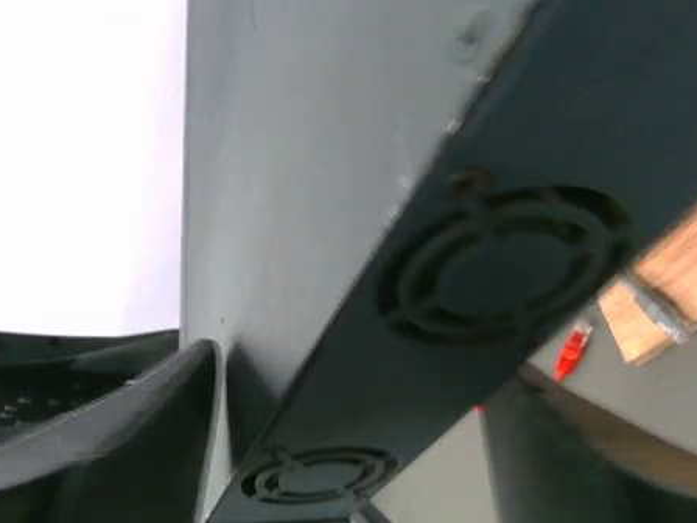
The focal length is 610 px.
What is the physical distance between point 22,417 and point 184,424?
296mm

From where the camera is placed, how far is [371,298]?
85 mm

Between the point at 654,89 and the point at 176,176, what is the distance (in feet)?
3.011

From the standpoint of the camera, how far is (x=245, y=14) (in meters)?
0.182

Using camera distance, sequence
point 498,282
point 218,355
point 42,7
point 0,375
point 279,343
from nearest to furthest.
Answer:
point 498,282 → point 279,343 → point 218,355 → point 0,375 → point 42,7

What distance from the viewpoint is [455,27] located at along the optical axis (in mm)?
63

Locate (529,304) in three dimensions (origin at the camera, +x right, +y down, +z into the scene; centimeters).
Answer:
(2.8, 0.7, 9.3)

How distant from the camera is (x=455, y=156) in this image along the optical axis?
0.065 m

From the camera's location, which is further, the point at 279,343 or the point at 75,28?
the point at 75,28

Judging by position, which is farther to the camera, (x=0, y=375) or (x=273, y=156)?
(x=0, y=375)

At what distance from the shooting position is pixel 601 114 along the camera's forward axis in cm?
6.3

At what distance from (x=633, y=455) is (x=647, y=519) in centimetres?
1.8

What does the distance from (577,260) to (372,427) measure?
0.057 m

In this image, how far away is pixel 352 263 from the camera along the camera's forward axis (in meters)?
0.083

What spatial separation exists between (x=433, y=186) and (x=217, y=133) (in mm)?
149

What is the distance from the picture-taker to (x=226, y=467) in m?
0.138

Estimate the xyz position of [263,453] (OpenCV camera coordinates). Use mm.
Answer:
(-17, 39, 124)

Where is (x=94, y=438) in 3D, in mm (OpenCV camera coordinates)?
(-36, 25, 86)

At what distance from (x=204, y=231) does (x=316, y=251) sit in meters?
0.116

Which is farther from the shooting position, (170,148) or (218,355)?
(170,148)

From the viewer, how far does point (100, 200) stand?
2.913ft

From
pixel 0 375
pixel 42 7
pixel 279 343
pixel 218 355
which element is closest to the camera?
pixel 279 343

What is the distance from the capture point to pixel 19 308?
0.863m
